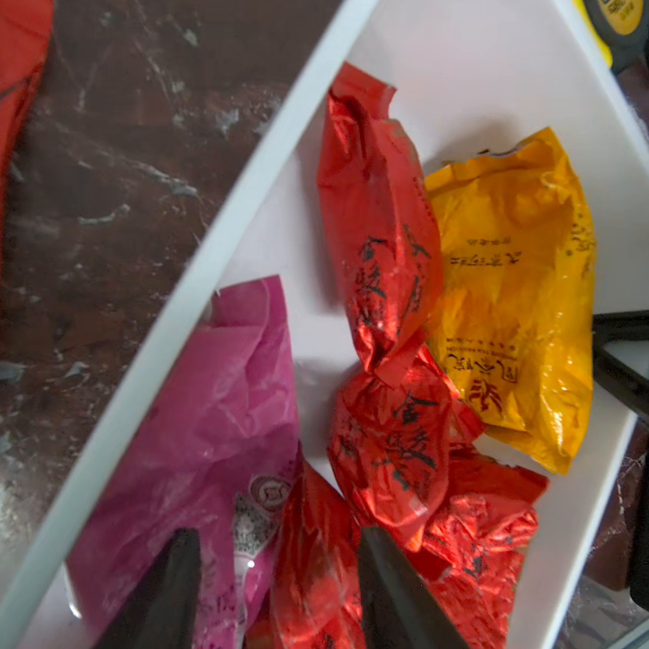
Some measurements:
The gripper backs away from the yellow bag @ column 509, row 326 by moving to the left.
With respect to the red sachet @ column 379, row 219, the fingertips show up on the left side of the frame.
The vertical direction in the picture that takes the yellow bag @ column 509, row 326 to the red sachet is up.
